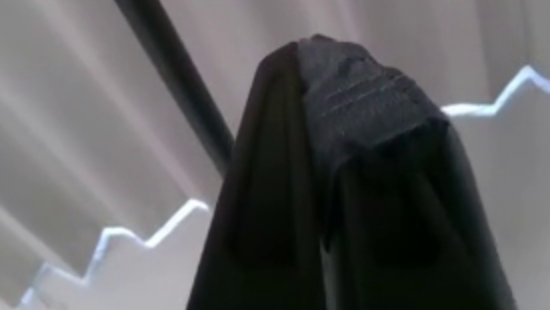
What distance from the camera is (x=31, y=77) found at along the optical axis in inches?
41.87

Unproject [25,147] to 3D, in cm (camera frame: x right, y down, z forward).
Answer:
(-46.6, -1.5, 121.0)

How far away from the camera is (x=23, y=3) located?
953mm

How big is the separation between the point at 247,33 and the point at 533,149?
647 mm

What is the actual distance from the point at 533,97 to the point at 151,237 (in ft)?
2.906

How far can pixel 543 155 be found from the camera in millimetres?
1345

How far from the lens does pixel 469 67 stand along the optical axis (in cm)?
134.8

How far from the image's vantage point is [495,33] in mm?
1297

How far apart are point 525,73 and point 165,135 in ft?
2.560

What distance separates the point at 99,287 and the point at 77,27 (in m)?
0.663

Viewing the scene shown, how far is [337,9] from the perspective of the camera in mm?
1151

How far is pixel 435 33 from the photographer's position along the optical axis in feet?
4.165

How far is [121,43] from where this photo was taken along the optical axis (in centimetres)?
106.3

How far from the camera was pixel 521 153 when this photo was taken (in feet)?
4.464

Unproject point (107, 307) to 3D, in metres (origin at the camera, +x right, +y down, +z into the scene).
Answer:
(-0.359, 0.322, 1.428)

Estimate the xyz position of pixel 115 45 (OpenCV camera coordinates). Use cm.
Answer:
(-26.4, -18.1, 106.1)

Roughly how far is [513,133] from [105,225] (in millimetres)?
901
